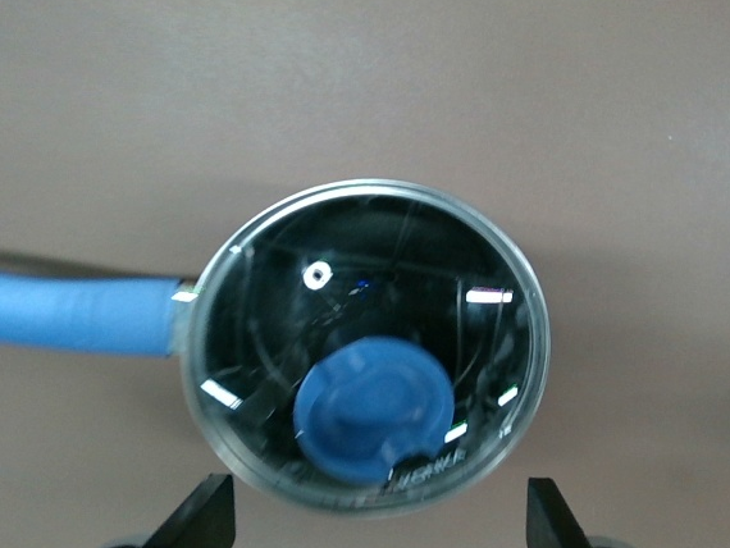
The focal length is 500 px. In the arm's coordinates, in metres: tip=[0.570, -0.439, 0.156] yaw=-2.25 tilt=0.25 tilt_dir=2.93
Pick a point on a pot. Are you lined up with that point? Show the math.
Pot: pixel (372, 343)
Spot straight below the gripper: (376, 410)
Error right in the image ≈ 0.000 m
Error up in the image ≈ 0.027 m
Image right, in the arm's axes = (cos(yaw), sin(yaw)) = (cos(-2.25), sin(-2.25)) = (-0.628, -0.778)
Image up, in the arm's axes = (-sin(yaw), cos(yaw)) = (0.778, -0.628)
Move = error right × image right + error up × image up = 0.000 × (-0.628, -0.778) + 0.027 × (0.778, -0.628) = (0.021, -0.017) m
Target = tip + move = (0.570, -0.439) + (0.021, -0.017) = (0.591, -0.456) m
Distance to move = √(0.021² + (-0.017)²) = 0.027 m
Lined up (within 0.02 m)? 0.027 ≥ 0.02, so no
